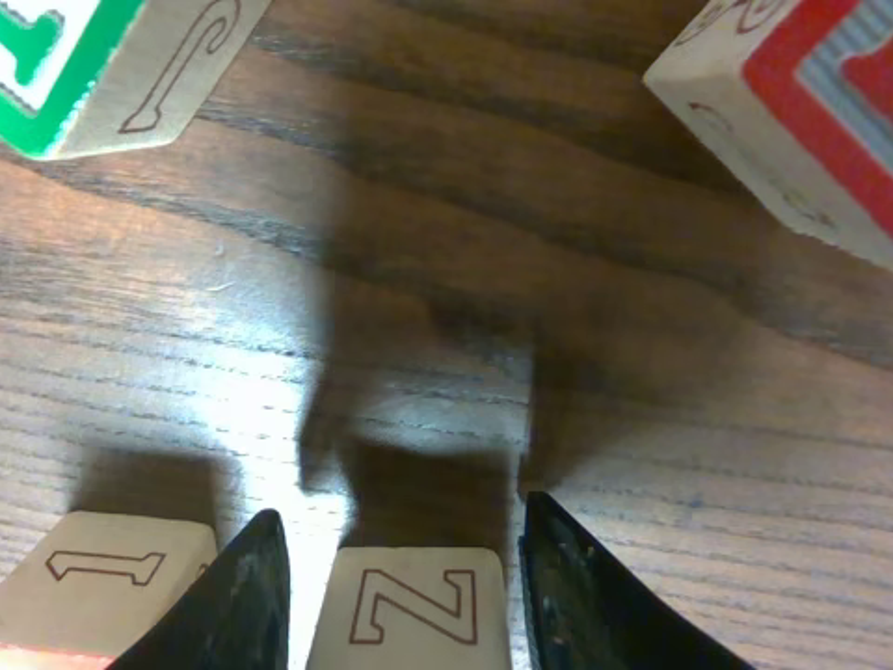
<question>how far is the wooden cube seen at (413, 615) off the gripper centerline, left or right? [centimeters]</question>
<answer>0.4 right</answer>
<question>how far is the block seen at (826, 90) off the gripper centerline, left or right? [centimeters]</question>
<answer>3.8 right</answer>
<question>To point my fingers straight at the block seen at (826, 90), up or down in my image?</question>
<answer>up</answer>
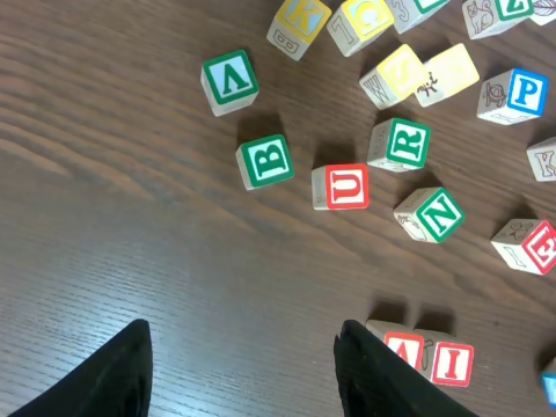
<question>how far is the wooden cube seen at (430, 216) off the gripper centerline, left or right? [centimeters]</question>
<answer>13.3 right</answer>
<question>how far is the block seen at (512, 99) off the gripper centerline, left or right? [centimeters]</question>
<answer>19.8 right</answer>
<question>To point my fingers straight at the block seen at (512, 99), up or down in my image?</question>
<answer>up</answer>
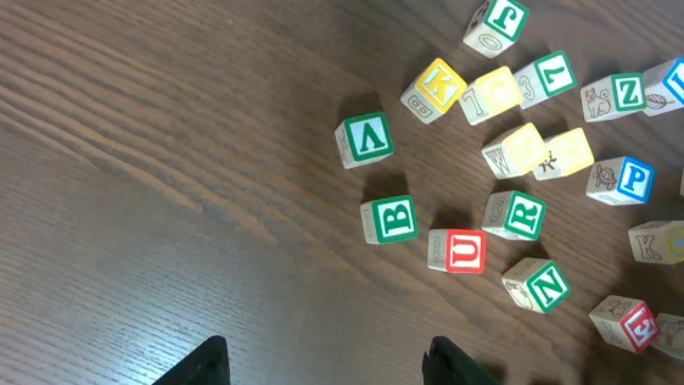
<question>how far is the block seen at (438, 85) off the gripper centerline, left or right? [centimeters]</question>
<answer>8.1 right</answer>
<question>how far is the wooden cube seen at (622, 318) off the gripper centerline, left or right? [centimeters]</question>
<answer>23.0 right</answer>
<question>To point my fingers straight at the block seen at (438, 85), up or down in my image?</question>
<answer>up</answer>
